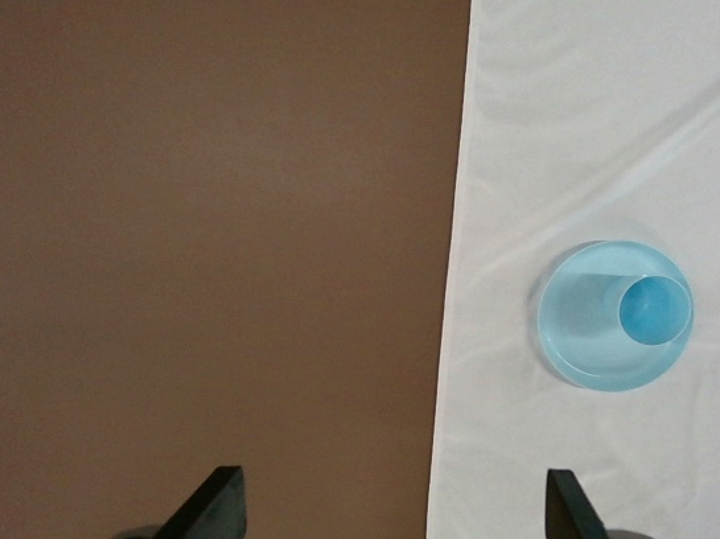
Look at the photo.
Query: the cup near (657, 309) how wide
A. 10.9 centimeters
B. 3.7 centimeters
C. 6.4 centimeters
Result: C
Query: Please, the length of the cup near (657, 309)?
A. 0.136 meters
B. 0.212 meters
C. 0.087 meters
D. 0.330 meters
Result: A
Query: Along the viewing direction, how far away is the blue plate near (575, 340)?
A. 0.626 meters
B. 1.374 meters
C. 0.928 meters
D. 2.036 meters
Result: A
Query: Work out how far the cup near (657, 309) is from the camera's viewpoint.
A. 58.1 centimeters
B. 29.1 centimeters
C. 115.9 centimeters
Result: A
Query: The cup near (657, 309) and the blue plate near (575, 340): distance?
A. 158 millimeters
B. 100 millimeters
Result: B
